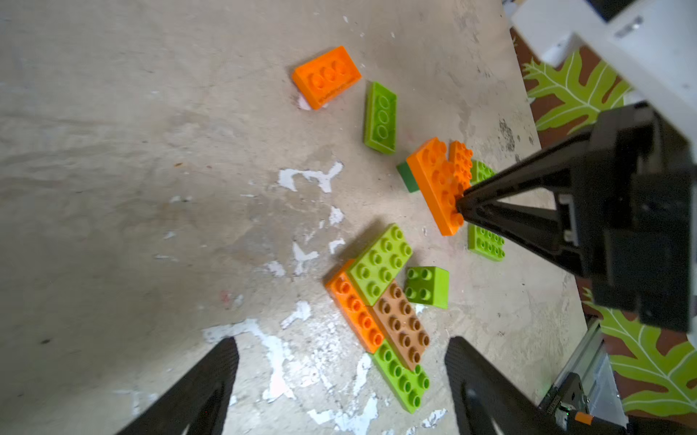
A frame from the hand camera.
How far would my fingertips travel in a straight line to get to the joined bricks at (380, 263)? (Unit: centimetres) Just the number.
10.3

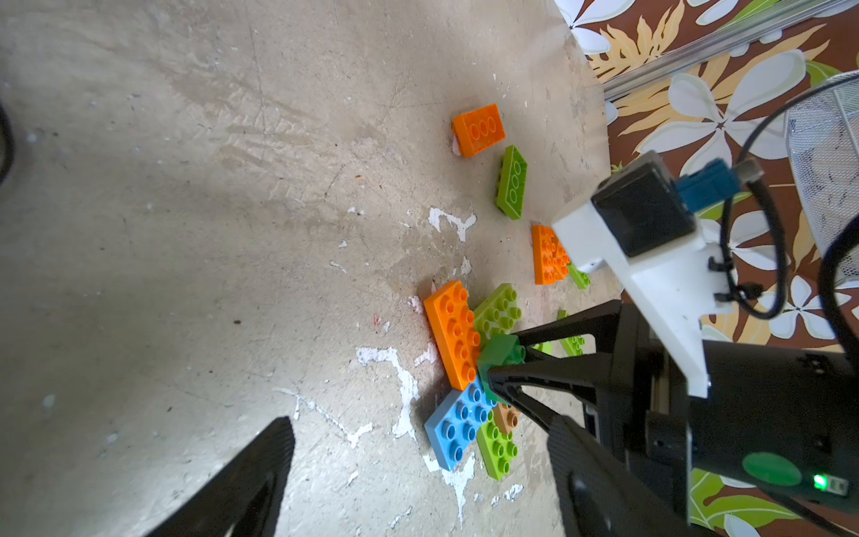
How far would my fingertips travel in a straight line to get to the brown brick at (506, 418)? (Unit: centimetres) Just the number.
17.0

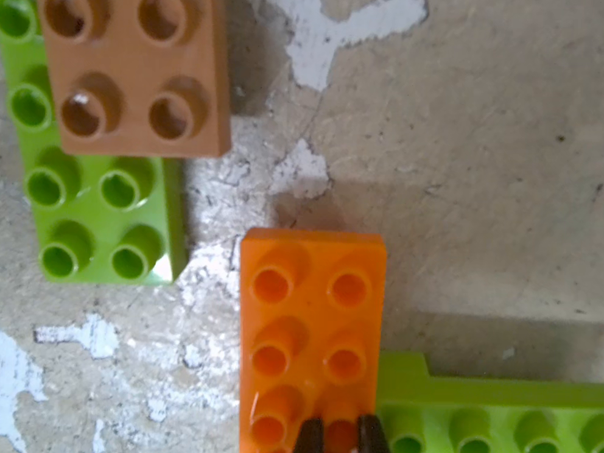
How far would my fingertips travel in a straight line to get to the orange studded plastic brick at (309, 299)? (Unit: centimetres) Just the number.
3.4

